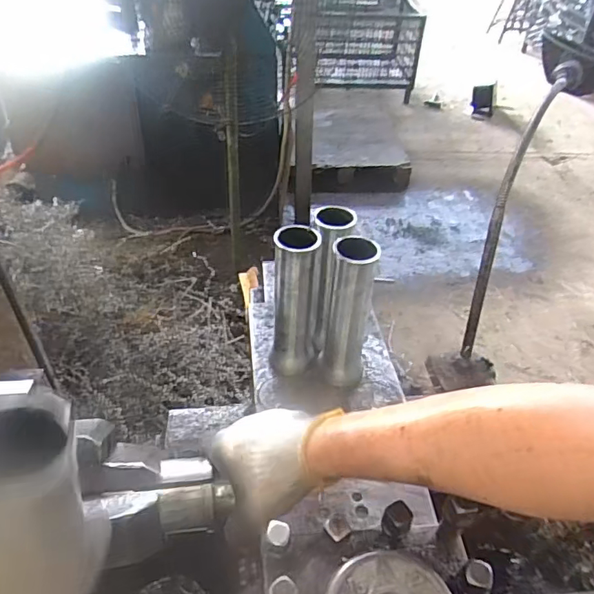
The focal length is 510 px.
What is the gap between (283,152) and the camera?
7.121 ft

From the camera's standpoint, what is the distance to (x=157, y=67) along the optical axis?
2.026m

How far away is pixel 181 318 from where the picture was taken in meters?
1.770

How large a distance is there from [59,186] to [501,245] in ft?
6.562

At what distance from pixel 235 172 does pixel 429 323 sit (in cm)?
89.0

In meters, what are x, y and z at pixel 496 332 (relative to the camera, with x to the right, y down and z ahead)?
(0.733, 0.132, 1.883)

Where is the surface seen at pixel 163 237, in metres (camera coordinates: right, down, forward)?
(-0.582, -0.258, 2.236)

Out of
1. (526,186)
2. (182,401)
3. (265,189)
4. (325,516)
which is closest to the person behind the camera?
(325,516)

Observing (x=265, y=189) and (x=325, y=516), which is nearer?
(x=325, y=516)

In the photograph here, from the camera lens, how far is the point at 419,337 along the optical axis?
1.917m

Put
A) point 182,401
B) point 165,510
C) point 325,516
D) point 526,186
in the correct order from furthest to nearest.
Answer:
point 526,186 > point 182,401 > point 325,516 > point 165,510

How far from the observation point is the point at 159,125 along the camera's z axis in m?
2.164

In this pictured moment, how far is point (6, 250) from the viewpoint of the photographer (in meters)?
1.364

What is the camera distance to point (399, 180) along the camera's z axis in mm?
2653

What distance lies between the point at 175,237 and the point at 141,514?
1951 mm

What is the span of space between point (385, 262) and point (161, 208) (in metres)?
1.062

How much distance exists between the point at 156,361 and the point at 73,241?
1.419 ft

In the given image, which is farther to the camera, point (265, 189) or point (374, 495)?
point (265, 189)

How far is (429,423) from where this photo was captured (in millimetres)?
331

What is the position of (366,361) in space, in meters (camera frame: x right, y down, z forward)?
(0.091, 0.085, 0.669)

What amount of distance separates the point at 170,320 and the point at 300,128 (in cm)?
96.3

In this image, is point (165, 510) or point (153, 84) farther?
point (153, 84)

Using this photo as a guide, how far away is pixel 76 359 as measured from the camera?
1.540 m
